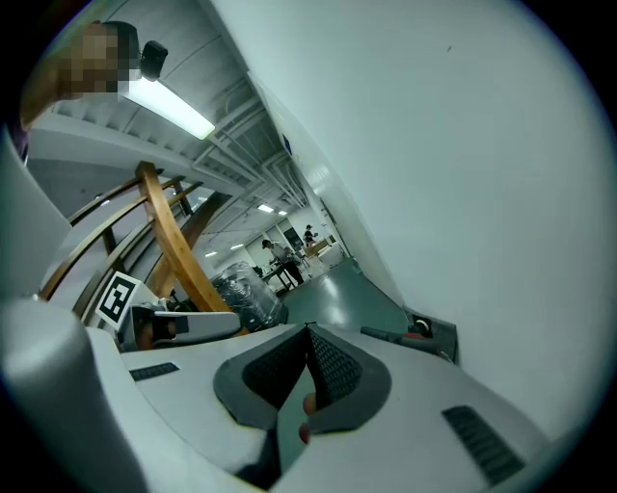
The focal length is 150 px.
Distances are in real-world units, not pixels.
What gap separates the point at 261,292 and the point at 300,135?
1800 mm

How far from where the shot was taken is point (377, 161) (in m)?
0.35

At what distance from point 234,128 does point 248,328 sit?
7.824 feet

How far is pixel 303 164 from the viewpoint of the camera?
1.32 meters

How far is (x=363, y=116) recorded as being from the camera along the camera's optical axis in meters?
0.27

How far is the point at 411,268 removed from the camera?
504 millimetres

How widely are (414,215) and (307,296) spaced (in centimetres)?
241.0

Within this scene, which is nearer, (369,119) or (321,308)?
(369,119)

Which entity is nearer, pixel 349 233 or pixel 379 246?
pixel 379 246

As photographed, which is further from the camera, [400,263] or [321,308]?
[321,308]

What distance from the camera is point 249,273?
184.6cm

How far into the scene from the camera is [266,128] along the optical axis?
1665mm

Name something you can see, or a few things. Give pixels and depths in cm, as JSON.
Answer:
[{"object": "vacuum cleaner", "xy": [416, 332], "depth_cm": 42.5}]

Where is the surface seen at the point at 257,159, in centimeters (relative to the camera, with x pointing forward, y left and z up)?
(221.3, 87.1, 154.8)

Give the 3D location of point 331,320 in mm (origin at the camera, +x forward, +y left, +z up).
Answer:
(1489, -248, -780)

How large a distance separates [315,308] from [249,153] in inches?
97.10

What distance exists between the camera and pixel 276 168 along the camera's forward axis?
258.3 cm

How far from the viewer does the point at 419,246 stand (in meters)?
0.38
